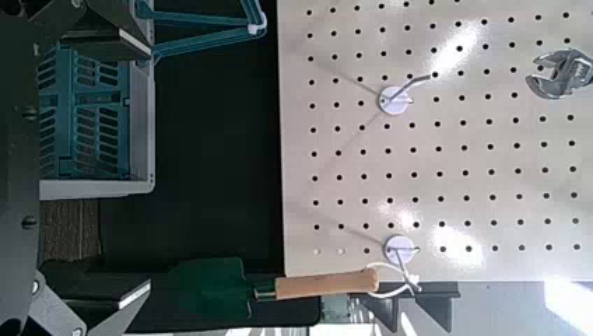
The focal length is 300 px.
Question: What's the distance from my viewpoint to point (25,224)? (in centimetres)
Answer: 6.7 centimetres

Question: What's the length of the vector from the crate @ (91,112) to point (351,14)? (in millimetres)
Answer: 304 millimetres

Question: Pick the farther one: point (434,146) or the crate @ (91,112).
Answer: point (434,146)

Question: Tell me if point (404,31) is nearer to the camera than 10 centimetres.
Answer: no

